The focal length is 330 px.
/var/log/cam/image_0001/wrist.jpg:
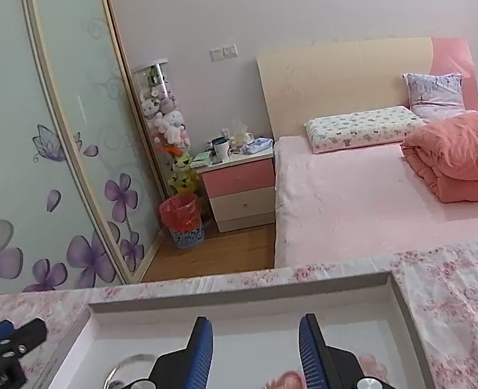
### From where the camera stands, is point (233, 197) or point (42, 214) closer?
Point (42, 214)

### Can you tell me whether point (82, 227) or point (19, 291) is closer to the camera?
Point (19, 291)

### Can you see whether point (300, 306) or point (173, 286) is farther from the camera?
Point (173, 286)

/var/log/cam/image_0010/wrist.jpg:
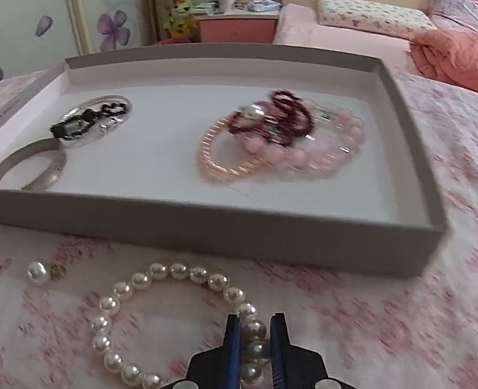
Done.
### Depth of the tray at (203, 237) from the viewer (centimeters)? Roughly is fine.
Roughly 14 cm

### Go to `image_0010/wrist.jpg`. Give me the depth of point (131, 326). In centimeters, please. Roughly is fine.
Roughly 13 cm

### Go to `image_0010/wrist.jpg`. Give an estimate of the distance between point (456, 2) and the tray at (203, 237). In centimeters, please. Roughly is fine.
Roughly 221 cm

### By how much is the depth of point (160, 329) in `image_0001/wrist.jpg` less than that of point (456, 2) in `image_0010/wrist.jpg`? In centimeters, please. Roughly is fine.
112 cm

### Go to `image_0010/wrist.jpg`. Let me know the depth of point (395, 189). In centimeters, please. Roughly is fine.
Roughly 18 cm

